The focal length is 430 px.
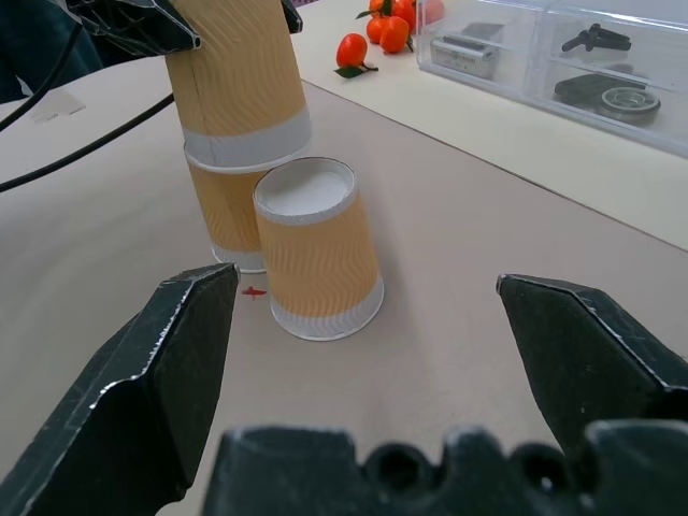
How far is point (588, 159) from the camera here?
34.4cm

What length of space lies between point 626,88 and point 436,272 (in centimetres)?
23.8

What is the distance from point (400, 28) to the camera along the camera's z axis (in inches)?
21.42

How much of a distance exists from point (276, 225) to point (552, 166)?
253 millimetres

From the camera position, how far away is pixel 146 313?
0.225 ft

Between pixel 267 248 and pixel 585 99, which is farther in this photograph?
pixel 585 99

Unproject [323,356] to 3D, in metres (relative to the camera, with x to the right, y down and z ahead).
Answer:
(-0.009, 0.055, 0.235)

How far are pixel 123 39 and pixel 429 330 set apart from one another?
20.1 cm

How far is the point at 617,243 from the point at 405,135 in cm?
20.6

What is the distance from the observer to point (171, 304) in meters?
0.070

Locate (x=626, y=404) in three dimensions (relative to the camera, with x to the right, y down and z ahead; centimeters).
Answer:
(4.2, 2.2, 6.2)

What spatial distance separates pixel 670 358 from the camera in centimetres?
6.1

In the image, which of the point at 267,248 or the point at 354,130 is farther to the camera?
the point at 354,130

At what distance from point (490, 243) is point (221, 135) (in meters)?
0.182

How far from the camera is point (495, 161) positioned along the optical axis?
1.167 ft

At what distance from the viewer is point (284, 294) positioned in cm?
23.1

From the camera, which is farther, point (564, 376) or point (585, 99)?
point (585, 99)

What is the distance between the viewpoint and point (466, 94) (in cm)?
45.6

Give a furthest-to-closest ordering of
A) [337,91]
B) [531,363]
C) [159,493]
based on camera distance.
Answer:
[337,91]
[531,363]
[159,493]

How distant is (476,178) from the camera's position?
0.340m

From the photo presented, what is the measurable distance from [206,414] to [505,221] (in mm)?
267

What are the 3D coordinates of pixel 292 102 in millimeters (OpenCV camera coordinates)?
(-23, -77, 214)

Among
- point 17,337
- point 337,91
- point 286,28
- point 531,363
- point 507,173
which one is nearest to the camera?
point 531,363
